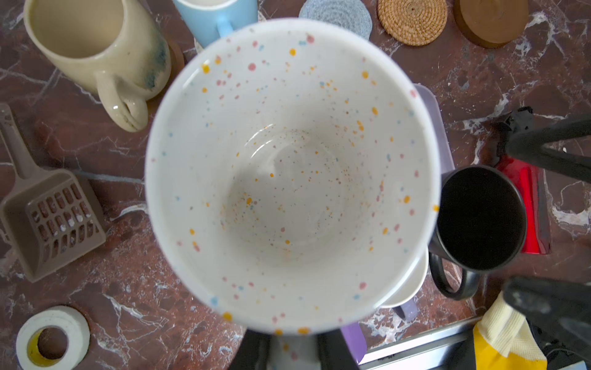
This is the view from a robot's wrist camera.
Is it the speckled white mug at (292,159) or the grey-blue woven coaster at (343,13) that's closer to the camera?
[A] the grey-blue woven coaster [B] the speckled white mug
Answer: B
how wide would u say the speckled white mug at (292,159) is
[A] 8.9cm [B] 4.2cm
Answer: A
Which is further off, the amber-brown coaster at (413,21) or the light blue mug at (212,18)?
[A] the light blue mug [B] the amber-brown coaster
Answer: B
